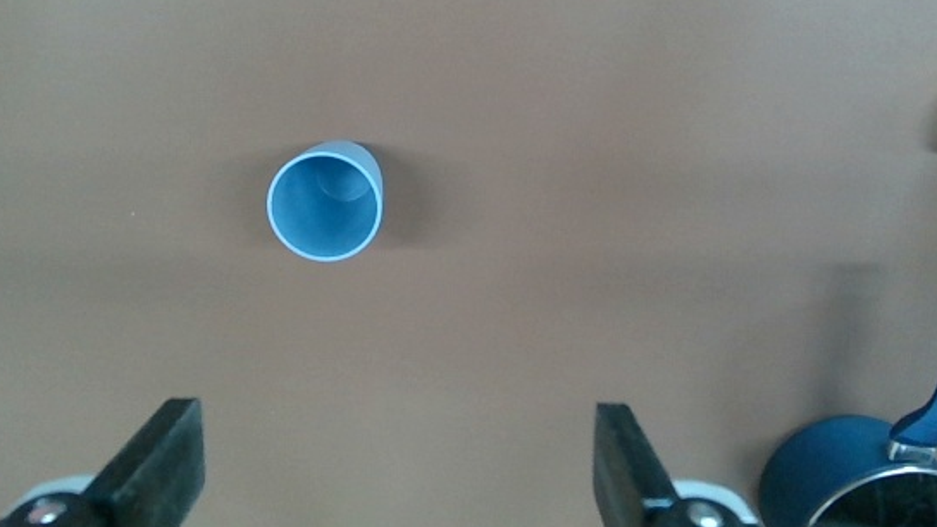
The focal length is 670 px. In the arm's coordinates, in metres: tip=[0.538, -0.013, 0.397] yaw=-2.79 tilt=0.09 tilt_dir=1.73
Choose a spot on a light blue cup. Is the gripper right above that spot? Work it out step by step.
Light blue cup: pixel (328, 192)
Spot straight below the gripper: (439, 150)
Gap right in the image: about -0.094 m
Gap up in the image: about -0.035 m
Image right, in the arm's axes = (cos(yaw), sin(yaw)) = (cos(-2.79), sin(-2.79)) = (-0.939, -0.344)
Image up, in the arm's axes = (-sin(yaw), cos(yaw)) = (0.344, -0.939)
Move = gap right * image right + gap up * image up = -0.094 * (-0.939, -0.344) + (-0.035) * (0.344, -0.939) = (0.076, 0.065) m
Goal = tip + move = (0.538, -0.013) + (0.076, 0.065) = (0.614, 0.052) m
Distance to move = sqrt(0.076^2 + 0.065^2) = 0.100 m
Lined up (within 0.02 m)? 0.100 >= 0.02, so no
